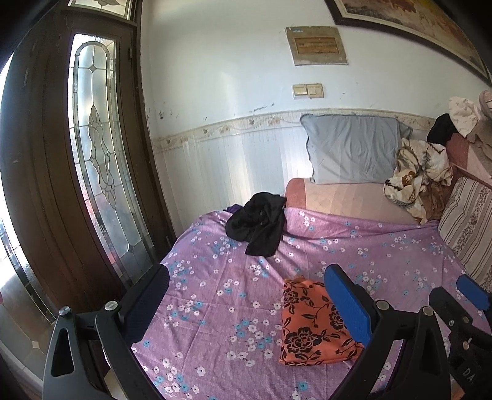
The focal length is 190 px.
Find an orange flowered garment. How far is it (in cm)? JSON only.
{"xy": [316, 336], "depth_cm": 32.5}
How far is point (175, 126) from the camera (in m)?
1.093
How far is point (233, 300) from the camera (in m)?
0.538
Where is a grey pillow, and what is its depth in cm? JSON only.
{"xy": [349, 149], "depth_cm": 80.3}
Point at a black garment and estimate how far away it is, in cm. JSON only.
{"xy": [258, 222], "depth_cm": 86.4}
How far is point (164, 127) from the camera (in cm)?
110.8
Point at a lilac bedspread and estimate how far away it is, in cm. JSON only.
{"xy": [211, 343], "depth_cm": 39.1}
